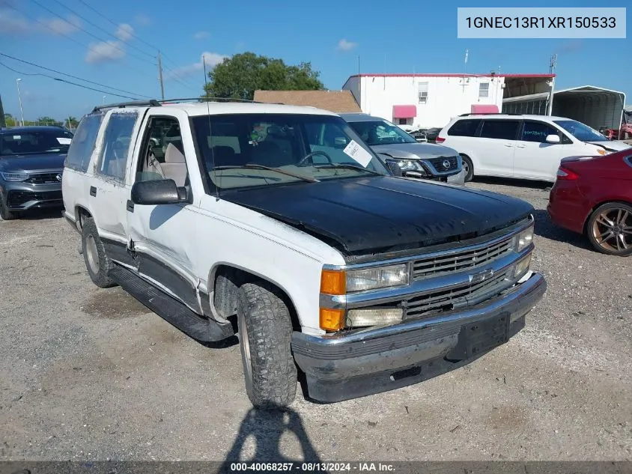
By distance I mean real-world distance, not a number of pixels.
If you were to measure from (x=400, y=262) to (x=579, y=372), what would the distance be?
6.52ft

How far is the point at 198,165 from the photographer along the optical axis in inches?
143

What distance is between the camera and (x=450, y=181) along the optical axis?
9748 millimetres

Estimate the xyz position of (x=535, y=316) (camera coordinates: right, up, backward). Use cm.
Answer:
(201, -73, -469)

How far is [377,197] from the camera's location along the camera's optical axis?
3443 mm

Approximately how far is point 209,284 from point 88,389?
122 cm

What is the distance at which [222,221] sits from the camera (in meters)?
3.26

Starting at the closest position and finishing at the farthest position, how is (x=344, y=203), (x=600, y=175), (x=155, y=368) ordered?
(x=344, y=203) → (x=155, y=368) → (x=600, y=175)

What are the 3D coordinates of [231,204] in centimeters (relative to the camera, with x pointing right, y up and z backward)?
(-54, 21, -327)

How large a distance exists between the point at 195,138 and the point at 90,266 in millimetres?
2898

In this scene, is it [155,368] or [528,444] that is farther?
[155,368]

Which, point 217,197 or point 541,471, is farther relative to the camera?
point 217,197

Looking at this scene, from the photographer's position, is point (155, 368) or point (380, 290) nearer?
point (380, 290)

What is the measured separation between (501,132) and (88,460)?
1214 cm

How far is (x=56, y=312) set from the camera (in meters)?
5.17

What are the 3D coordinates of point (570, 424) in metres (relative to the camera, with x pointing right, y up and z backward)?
(1.57, -1.15, -3.15)

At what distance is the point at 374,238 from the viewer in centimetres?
269

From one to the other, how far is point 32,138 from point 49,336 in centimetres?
797

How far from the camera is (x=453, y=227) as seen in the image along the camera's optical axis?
2929 millimetres

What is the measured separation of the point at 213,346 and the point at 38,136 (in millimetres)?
9093

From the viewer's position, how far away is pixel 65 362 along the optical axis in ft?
13.5

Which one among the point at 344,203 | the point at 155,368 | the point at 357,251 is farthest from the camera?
the point at 155,368

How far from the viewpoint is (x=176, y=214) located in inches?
147
